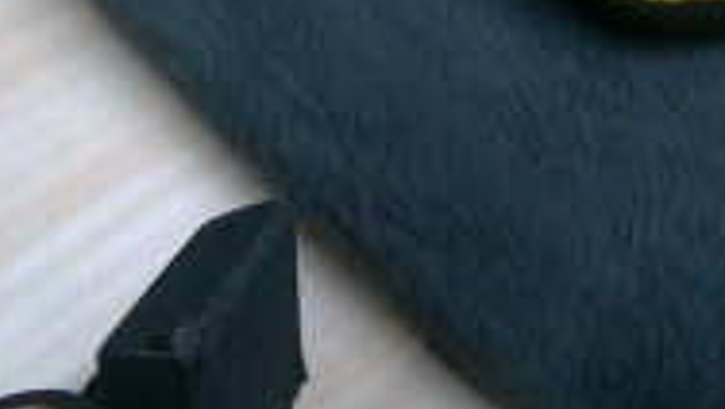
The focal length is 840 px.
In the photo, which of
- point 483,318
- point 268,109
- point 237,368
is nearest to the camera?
point 237,368

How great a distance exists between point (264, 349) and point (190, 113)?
0.078 meters

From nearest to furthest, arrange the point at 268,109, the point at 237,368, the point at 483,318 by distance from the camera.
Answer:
the point at 237,368 < the point at 483,318 < the point at 268,109

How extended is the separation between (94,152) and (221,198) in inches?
0.92

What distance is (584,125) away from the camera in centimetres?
15.3

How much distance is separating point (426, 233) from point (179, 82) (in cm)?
5.6

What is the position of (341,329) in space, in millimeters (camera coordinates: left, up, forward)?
(3, -20, 133)

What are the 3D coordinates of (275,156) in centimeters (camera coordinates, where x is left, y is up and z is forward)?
(1.3, 0.8, 13.7)

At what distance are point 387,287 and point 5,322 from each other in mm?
57

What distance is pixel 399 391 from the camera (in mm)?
128

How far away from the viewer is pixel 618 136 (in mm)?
152

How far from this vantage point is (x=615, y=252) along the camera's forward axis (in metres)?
0.129

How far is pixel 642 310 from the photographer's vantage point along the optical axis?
120mm

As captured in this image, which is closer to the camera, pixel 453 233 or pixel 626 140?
pixel 453 233

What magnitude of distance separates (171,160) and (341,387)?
50 millimetres

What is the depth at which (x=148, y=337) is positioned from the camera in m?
0.070

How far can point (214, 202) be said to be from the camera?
14.4cm

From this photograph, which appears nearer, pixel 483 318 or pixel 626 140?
pixel 483 318

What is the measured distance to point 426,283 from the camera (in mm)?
121

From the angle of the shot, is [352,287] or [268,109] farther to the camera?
[268,109]

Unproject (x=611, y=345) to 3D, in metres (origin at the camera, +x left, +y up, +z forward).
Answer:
(-0.036, -0.020, 0.116)

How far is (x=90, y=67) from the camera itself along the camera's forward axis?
157 millimetres

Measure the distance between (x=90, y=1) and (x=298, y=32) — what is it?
4.0 cm
